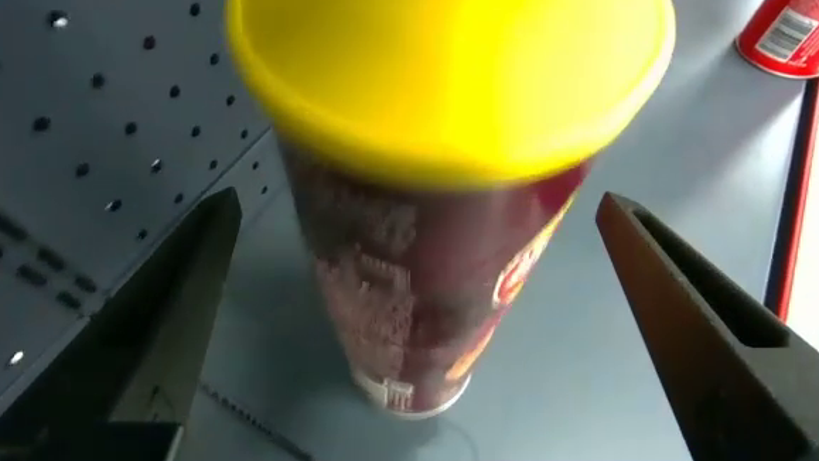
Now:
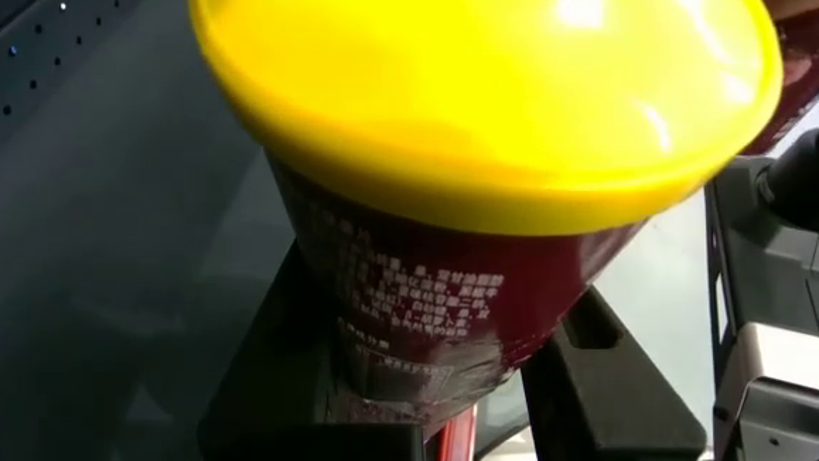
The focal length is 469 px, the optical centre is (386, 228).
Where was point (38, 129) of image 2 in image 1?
hidden
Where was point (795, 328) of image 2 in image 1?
out of view
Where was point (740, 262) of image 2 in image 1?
out of view
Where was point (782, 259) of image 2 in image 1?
out of view
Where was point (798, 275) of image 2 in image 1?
out of view
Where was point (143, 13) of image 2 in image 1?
hidden
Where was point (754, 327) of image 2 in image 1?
out of view
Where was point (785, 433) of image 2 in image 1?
out of view
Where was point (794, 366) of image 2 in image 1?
out of view
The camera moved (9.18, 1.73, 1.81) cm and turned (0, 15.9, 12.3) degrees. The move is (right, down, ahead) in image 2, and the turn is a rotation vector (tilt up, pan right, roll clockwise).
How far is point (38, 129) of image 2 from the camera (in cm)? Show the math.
Match in image 1: hidden, so can't triangulate
Depth by eye ≈ 30.1 cm
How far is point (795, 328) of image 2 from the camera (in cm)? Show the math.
Match in image 1: out of view, so can't triangulate
Depth by eye ≈ 39.2 cm
